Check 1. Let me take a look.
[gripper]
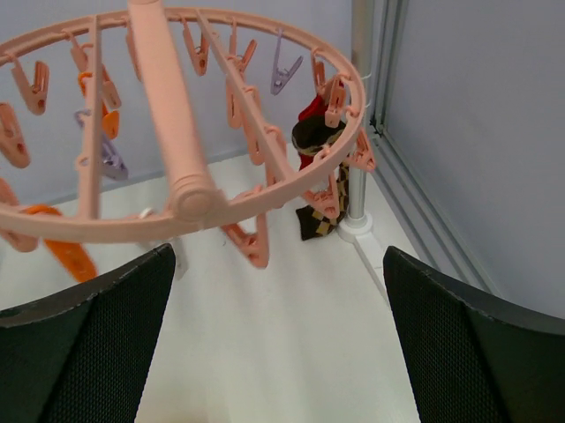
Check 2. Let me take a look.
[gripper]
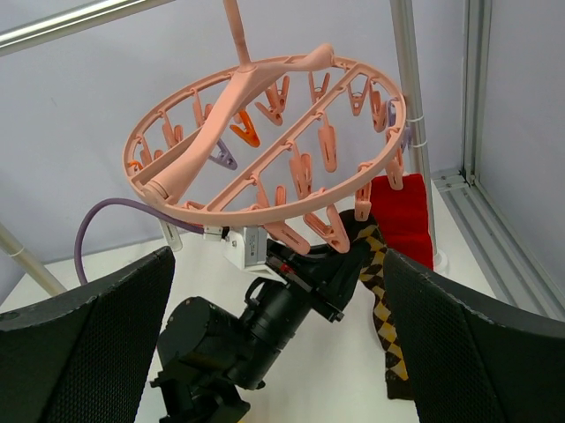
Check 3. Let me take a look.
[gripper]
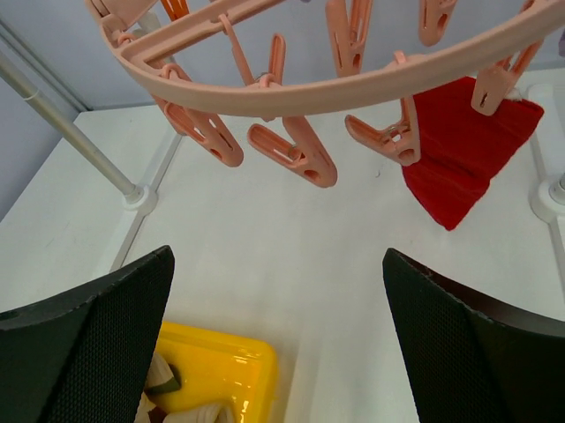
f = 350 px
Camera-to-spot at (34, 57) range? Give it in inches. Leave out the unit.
31.8

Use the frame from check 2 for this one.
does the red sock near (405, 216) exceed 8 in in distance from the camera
Yes

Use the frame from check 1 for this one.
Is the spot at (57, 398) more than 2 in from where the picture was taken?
Yes

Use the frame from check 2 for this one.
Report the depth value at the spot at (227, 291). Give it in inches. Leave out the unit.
26.8

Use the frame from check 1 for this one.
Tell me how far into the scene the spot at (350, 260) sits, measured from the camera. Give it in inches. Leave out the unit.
21.4

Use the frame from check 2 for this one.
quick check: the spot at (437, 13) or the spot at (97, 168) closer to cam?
spot at (437, 13)

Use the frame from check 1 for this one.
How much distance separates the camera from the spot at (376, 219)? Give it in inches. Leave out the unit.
22.9

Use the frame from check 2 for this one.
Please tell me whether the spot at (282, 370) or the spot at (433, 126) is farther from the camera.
spot at (433, 126)

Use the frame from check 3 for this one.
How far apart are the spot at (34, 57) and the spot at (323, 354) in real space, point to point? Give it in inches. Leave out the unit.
36.3

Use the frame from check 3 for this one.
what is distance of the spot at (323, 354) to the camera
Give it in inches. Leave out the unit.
15.8

